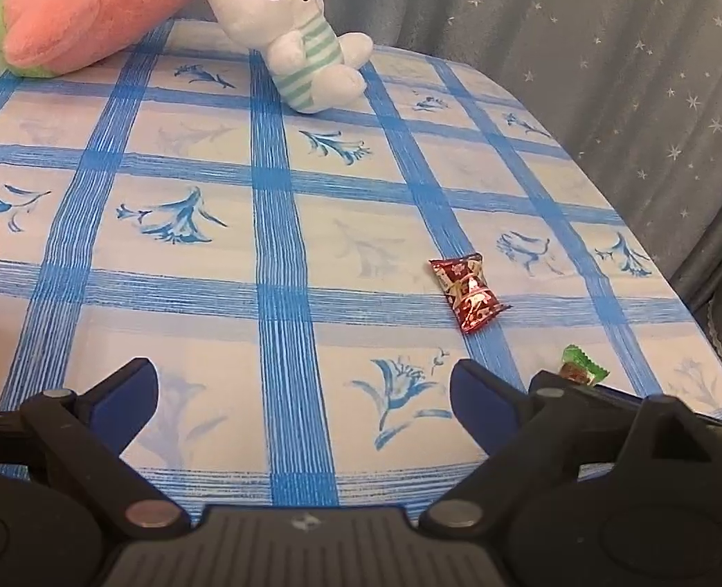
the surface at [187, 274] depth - 26.4 cm.
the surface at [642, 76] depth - 82.3 cm.
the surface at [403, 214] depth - 35.4 cm.
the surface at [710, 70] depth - 77.6 cm.
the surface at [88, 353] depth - 21.4 cm.
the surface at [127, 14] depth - 33.9 cm.
